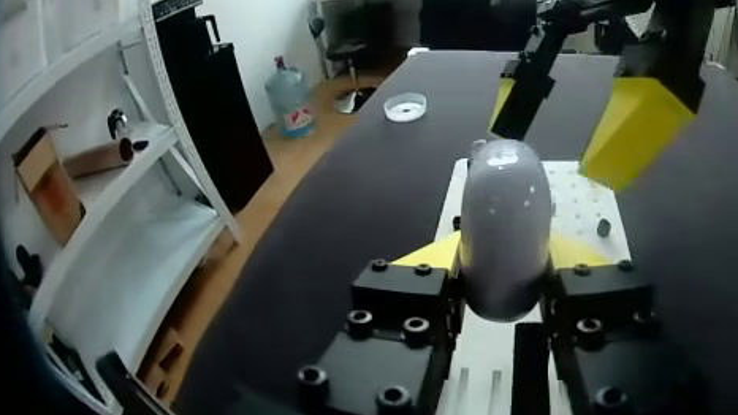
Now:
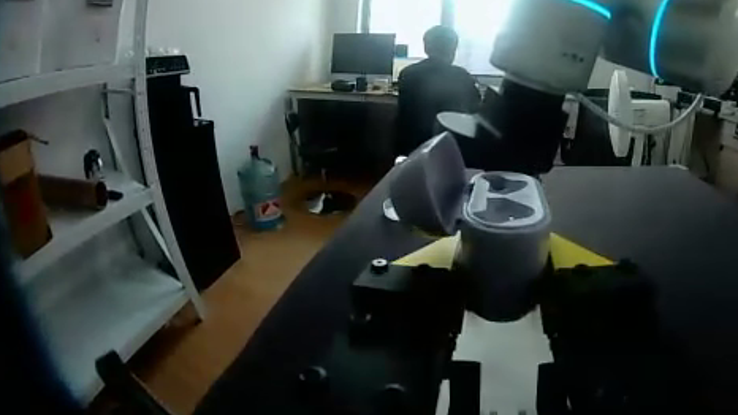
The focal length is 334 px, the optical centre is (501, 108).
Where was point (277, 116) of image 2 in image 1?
[301, 22]
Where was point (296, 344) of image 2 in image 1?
[279, 279]
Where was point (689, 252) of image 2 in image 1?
[722, 175]
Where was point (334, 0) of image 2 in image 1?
out of view
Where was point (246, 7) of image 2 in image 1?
out of view
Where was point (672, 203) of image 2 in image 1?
[707, 109]
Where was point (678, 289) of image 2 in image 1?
[704, 222]
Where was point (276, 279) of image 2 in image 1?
hidden
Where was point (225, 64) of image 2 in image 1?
out of view
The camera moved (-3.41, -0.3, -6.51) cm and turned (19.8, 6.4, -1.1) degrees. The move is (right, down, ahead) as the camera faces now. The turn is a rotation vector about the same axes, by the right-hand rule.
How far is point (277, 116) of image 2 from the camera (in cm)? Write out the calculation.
In image 1: (301, 22)
Lens distortion: too large to triangulate
Estimated depth ~ 204.6 cm
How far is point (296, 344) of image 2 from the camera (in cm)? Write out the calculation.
In image 1: (279, 279)
Lens distortion: too large to triangulate
Estimated depth ~ 19.1 cm
